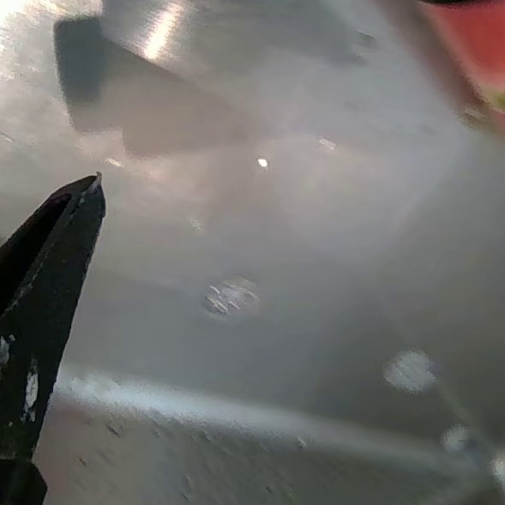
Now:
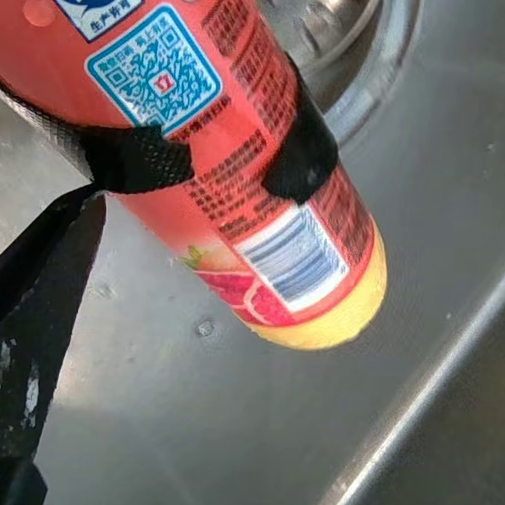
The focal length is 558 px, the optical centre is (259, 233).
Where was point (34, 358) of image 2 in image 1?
on the gripper
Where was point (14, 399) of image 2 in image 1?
on the gripper
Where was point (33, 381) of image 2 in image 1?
on the gripper
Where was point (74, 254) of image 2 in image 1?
on the gripper
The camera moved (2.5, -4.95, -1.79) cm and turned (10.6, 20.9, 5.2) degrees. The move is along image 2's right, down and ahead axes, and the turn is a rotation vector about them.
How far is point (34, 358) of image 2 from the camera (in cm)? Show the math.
In image 1: it moves with the camera, so can't triangulate
Estimated depth ≈ 8.7 cm
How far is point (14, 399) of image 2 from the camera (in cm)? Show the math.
In image 1: it moves with the camera, so can't triangulate
Estimated depth ≈ 8.0 cm
